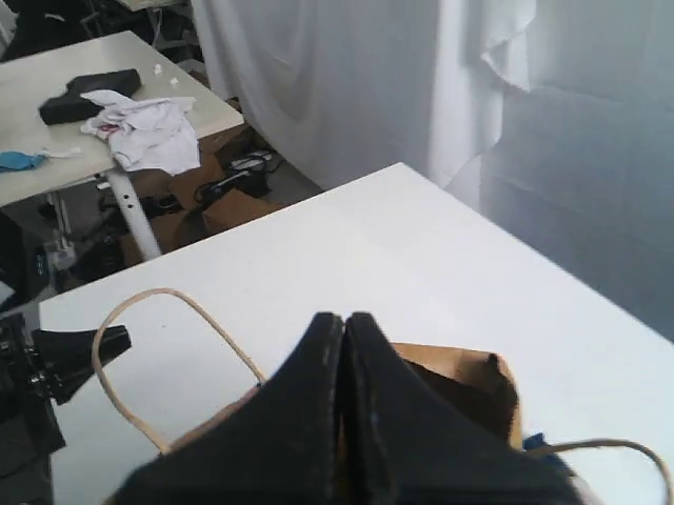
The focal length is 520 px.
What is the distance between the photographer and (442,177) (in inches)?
52.22

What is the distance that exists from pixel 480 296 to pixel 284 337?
28.2 cm

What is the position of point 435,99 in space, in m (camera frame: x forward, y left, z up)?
(1.204, -0.230, 0.305)

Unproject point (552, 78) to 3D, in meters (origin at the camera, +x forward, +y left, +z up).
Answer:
(1.065, -0.441, 0.311)

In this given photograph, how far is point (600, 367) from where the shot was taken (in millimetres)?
621

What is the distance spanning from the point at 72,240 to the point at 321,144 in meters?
1.320

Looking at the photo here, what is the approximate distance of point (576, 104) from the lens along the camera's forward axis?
1.034 m

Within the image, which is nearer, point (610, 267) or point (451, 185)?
point (610, 267)

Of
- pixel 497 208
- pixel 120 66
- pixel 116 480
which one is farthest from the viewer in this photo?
pixel 120 66

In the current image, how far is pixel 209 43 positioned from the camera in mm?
2704

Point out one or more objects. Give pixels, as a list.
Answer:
- bag (453, 363)

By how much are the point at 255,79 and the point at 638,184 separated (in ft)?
6.022

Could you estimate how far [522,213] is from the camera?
128.4cm

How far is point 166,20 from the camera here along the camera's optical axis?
3.804 meters

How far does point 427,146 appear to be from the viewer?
4.332ft

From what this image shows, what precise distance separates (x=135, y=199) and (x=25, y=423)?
1134 millimetres

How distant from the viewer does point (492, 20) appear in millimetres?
1029

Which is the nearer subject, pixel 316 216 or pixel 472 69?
pixel 316 216
